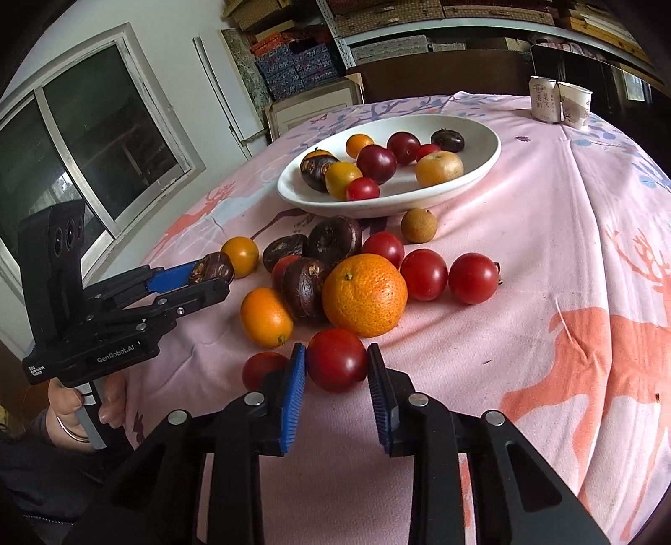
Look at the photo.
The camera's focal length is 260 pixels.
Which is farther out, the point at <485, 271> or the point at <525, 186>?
The point at <525, 186>.

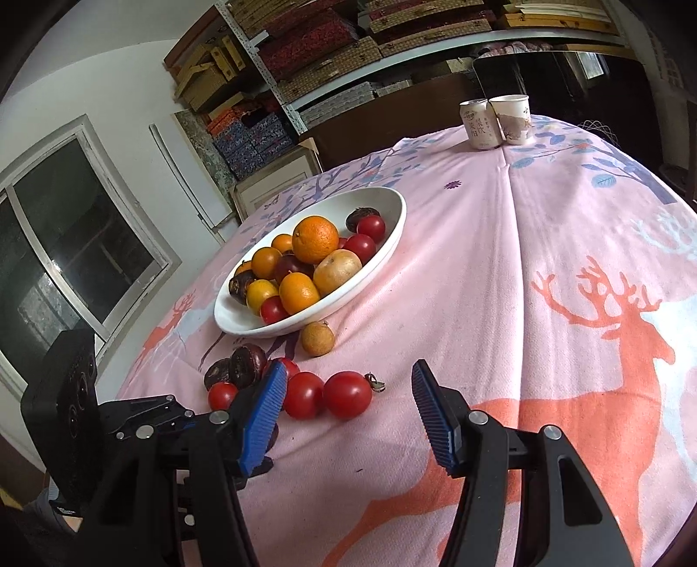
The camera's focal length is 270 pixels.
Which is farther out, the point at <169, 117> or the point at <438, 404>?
The point at <169, 117>.

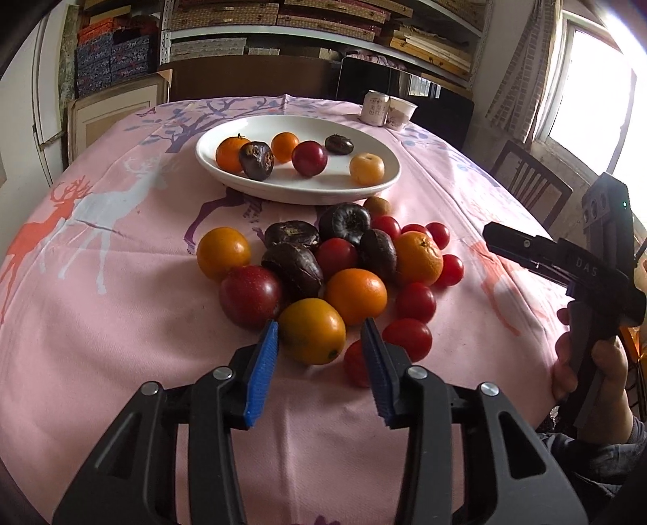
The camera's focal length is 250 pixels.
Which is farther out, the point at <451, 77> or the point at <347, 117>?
The point at <451, 77>.

